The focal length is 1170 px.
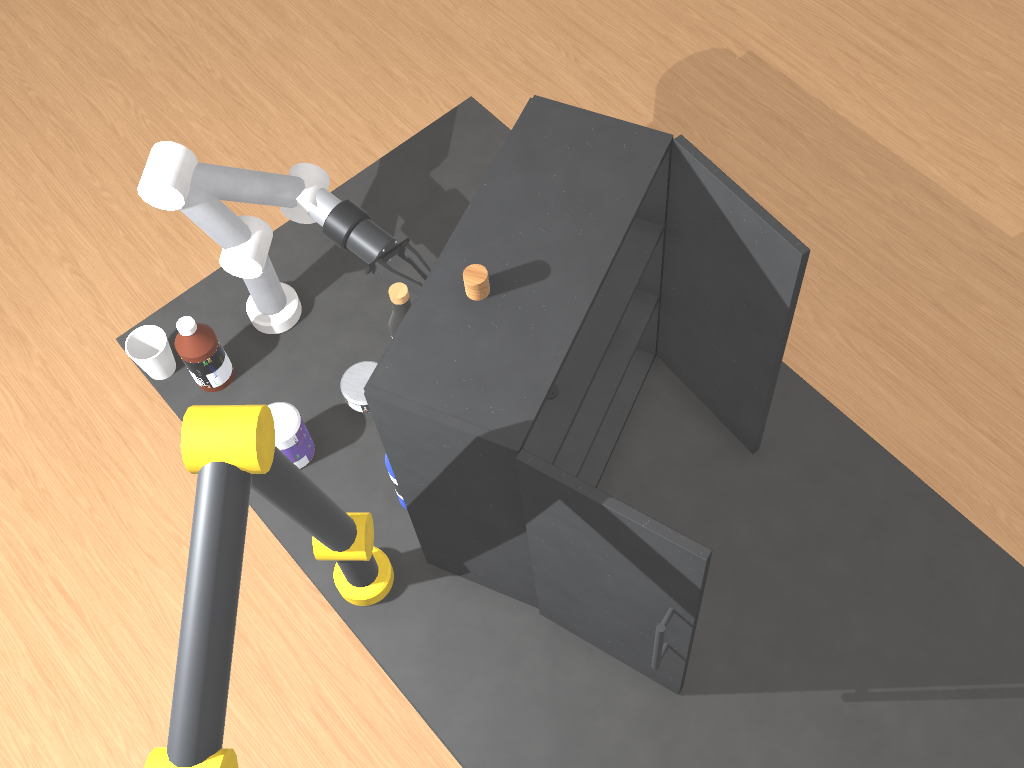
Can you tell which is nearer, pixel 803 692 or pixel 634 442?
pixel 803 692

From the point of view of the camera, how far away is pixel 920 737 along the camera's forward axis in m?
1.647

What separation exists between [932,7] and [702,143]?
83.6cm

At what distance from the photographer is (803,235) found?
3006mm

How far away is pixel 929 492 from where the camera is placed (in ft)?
5.990

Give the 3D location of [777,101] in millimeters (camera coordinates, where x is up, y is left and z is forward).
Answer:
(781, -734, 3232)

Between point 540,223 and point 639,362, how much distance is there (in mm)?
565

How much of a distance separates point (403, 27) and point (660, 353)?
190.8cm

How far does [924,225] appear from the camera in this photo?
9.825 feet

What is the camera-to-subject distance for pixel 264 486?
1.249 metres

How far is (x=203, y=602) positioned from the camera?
3.687 feet

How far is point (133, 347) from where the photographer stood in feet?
6.524

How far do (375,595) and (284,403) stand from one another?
0.340 meters

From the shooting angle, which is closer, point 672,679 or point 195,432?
point 195,432

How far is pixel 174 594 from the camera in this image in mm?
2645

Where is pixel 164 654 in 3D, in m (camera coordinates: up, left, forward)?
(-0.597, 0.766, 2.577)

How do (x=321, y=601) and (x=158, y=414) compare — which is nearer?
(x=321, y=601)

